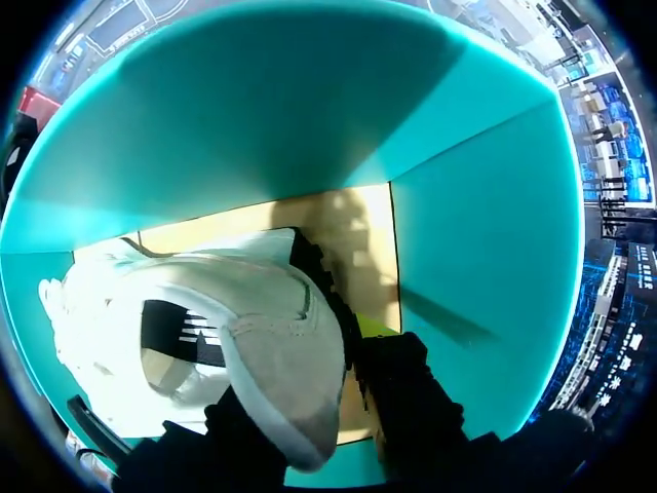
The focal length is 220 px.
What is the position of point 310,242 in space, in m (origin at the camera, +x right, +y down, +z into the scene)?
(-0.016, 0.004, 0.152)

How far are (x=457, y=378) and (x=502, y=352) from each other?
0.045 m

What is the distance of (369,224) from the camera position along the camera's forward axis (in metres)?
0.157

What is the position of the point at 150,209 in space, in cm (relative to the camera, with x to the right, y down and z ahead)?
(-10.0, -1.5, 8.7)

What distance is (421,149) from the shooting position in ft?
0.275

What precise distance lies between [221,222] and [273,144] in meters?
0.102

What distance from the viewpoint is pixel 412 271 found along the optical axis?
14.3 cm

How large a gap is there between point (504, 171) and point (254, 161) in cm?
8.9

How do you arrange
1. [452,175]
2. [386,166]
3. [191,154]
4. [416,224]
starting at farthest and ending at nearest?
[416,224] > [386,166] > [452,175] > [191,154]

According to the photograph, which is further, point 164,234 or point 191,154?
point 164,234

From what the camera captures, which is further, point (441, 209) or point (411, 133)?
point (441, 209)

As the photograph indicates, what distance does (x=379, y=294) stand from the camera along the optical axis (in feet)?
0.536

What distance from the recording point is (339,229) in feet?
0.505

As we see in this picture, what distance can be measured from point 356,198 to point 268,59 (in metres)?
0.131

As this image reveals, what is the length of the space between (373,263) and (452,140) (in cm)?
10.7

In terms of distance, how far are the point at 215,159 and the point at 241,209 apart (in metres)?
0.086

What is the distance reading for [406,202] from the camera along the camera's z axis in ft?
0.449

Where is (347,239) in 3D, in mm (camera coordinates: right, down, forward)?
(10, 2, 156)

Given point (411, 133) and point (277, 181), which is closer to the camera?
point (411, 133)

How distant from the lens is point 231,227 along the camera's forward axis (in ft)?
0.463

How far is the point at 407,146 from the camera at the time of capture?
79mm

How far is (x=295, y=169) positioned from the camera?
90 mm

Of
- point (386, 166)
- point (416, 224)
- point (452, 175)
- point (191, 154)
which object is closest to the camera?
point (191, 154)
